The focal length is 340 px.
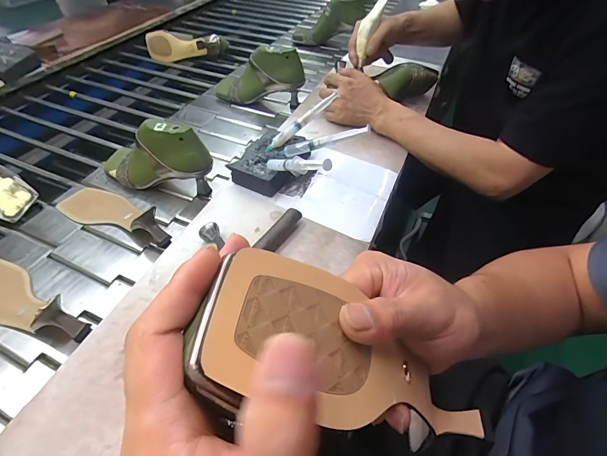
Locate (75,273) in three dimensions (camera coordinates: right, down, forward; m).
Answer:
(-0.335, 0.066, 0.497)

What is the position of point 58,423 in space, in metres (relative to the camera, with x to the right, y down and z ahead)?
(-0.230, 0.183, 0.316)

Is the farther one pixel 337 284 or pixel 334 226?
pixel 334 226

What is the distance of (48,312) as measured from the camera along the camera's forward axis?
40.0 centimetres

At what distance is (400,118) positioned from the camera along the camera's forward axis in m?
0.613

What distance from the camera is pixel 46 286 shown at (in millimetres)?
480

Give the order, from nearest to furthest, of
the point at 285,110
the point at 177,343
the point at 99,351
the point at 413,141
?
the point at 177,343, the point at 99,351, the point at 413,141, the point at 285,110

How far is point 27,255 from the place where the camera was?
20.27 inches

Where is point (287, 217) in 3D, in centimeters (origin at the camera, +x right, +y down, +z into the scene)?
(-2.3, -1.5, 46.9)

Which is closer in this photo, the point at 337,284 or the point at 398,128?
the point at 337,284

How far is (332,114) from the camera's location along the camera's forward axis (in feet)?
2.190

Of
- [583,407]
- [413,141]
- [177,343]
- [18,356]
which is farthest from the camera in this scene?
[413,141]

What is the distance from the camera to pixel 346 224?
52.3cm

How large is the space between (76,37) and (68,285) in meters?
0.974

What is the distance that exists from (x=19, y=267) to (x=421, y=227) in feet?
4.163

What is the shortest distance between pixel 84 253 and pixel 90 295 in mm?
84

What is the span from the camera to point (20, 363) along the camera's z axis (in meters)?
0.411

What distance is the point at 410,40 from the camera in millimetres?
752

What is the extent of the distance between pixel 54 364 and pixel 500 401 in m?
0.562

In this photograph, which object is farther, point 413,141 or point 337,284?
point 413,141

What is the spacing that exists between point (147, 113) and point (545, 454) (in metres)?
0.948

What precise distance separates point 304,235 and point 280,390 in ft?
1.248

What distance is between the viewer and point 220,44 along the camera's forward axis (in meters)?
0.991
